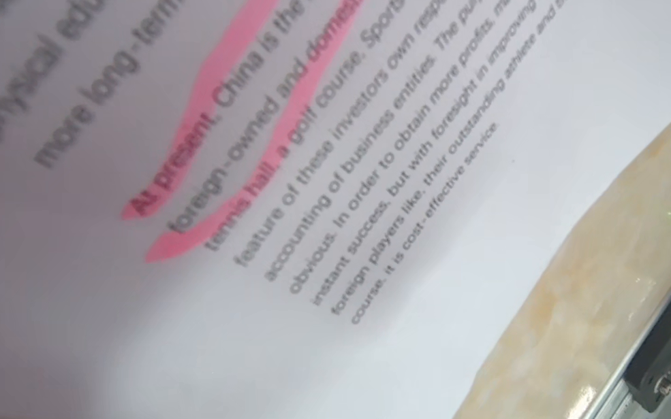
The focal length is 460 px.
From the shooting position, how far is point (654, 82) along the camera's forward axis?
13.2 centimetres

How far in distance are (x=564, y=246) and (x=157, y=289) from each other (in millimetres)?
123

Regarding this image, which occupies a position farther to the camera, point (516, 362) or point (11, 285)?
point (516, 362)

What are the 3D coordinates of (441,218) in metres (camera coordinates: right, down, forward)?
(0.026, 0.002, 0.107)

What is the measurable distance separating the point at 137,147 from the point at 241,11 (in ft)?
0.076

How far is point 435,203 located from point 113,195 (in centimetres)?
6.3

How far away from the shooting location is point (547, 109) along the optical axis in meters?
0.111

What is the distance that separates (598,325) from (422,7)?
0.168 m

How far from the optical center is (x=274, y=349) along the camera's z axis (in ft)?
0.322

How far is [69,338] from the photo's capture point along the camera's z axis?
0.078 m

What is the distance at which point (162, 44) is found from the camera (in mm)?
67

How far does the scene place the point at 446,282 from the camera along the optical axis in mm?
118

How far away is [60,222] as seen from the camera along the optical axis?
71 millimetres

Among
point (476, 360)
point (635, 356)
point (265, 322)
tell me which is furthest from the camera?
point (635, 356)

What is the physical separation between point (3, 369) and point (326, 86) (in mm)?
61

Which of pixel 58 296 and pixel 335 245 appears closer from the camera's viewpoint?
pixel 58 296

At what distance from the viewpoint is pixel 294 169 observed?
84 millimetres

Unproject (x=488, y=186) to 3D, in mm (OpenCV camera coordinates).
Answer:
(39, -5, 111)

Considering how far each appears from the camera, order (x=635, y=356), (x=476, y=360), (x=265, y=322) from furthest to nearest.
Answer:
(x=635, y=356) > (x=476, y=360) > (x=265, y=322)

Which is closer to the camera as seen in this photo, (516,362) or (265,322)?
(265,322)

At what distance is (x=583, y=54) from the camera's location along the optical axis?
11.0 centimetres

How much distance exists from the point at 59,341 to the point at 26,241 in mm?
16

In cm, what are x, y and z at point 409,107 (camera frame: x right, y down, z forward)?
(1.5, -1.9, 9.0)
